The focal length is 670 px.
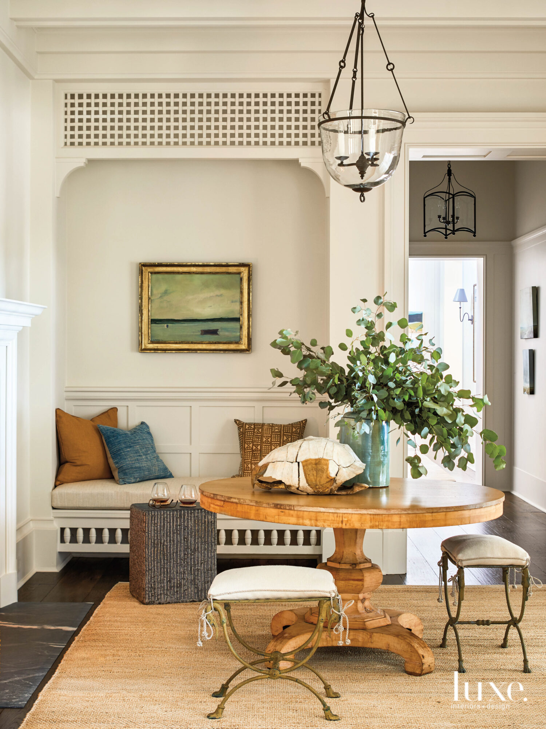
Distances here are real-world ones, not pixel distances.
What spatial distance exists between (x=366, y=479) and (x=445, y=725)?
0.87 m

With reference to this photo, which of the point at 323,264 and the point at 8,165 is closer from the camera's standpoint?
the point at 8,165

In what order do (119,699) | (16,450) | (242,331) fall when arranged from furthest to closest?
(242,331)
(16,450)
(119,699)

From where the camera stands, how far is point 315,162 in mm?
4125

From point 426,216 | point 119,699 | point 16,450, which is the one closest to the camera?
point 119,699

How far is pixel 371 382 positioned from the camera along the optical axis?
7.99ft

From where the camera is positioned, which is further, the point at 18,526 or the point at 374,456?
the point at 18,526

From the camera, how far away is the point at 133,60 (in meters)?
4.00

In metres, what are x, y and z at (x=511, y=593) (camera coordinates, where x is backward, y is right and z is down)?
(-3.60, 1.29, 1.24)

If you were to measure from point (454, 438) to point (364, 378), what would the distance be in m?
0.39

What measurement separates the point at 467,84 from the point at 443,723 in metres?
3.45

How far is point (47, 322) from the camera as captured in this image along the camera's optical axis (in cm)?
410

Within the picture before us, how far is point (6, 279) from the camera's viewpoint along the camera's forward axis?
3.73 metres

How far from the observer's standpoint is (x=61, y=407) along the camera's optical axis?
175 inches

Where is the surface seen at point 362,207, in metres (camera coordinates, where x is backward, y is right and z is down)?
(-4.03, 0.54, -0.95)

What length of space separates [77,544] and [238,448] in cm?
120

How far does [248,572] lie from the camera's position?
89.6 inches

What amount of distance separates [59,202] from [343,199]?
1.83 meters

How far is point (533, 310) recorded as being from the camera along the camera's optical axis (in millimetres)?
5871

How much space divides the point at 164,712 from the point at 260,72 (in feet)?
11.2

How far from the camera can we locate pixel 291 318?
4.59 meters

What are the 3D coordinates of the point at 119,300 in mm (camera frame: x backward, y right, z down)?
(-4594, -1060, -443)

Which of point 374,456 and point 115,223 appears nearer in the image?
point 374,456
